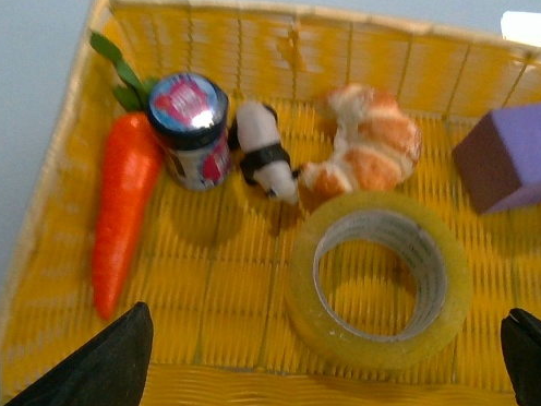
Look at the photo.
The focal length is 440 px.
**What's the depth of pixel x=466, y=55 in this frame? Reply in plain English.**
It's about 13.2 in away.

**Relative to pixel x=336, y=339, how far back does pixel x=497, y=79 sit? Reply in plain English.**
4.1 in.

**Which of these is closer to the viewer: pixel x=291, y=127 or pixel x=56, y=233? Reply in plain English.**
Pixel x=56, y=233 is closer to the camera.

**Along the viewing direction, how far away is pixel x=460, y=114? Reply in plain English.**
Roughly 14.5 in from the viewpoint.

